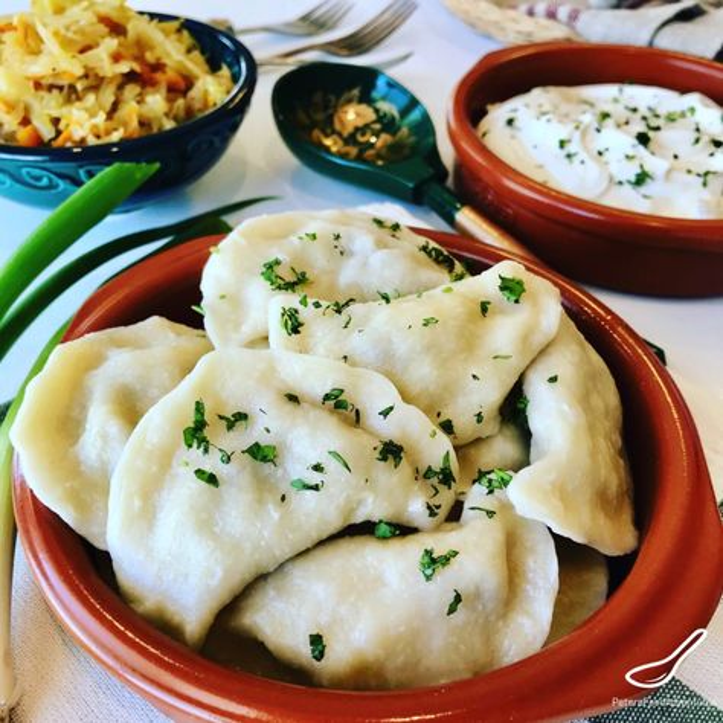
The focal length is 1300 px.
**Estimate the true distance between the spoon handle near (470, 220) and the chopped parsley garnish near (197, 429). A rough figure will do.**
20cm.

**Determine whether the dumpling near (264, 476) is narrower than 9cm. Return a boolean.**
True

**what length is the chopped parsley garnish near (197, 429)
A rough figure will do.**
1cm.

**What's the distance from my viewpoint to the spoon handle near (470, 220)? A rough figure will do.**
46cm.

